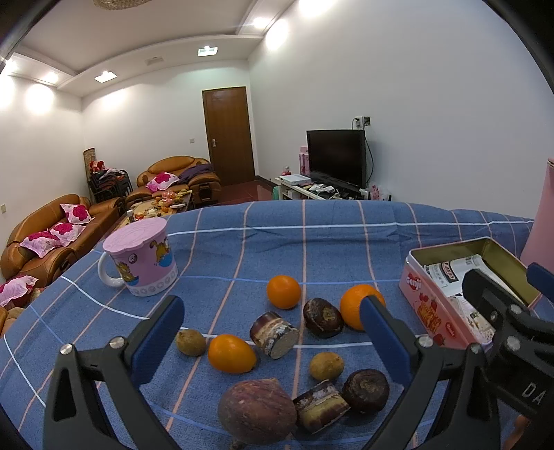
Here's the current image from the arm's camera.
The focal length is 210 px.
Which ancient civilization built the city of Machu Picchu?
Machu Picchu was built by the Inca civilization.

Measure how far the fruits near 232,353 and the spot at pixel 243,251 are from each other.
181 mm.

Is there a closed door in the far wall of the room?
Yes, there is

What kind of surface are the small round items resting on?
A blue striped cloth

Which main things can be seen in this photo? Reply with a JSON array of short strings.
["mug with lid", "orange fruits", "dark round fruits", "small brownish round items", "small jars", "open box", "television", "sofas", "cushions", "door", "black gripper fingers"]

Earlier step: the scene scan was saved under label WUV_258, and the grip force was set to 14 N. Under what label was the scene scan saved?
WUV_258

